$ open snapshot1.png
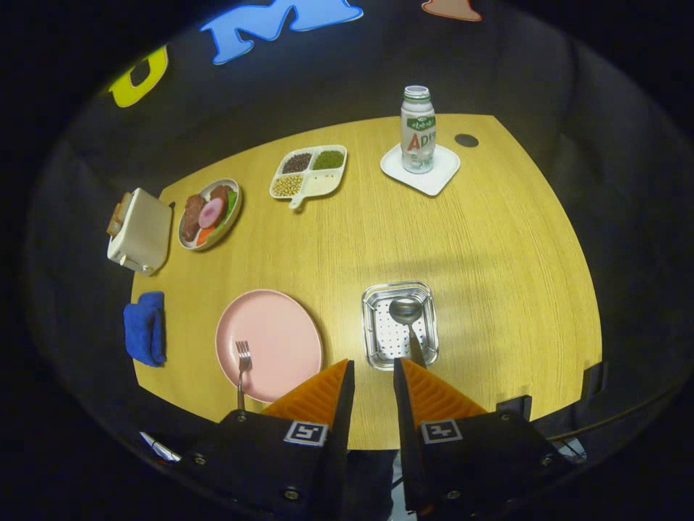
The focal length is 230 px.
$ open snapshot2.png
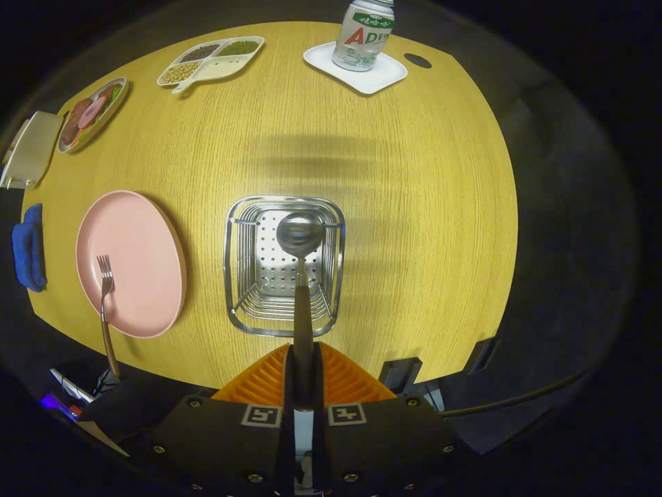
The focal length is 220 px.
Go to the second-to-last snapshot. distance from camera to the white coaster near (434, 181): 38 centimeters
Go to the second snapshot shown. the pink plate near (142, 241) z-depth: 20 centimeters
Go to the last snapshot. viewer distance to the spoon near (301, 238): 20 centimeters
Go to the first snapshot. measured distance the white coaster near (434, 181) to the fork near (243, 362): 49 centimeters
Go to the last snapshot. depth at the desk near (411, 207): 24 centimeters
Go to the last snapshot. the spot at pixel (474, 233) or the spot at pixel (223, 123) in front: the spot at pixel (223, 123)
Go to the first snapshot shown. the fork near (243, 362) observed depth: 33 centimeters
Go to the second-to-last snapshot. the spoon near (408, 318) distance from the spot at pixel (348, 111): 58 centimeters
